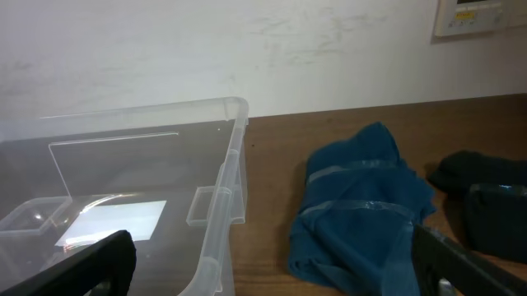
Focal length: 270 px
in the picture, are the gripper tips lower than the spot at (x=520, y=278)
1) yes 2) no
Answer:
2
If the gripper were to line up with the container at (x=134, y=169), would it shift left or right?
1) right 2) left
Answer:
2
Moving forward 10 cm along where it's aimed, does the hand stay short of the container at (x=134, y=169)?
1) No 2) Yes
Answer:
2
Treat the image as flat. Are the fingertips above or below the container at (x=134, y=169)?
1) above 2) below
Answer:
2
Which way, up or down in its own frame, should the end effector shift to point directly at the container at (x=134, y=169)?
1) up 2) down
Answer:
2
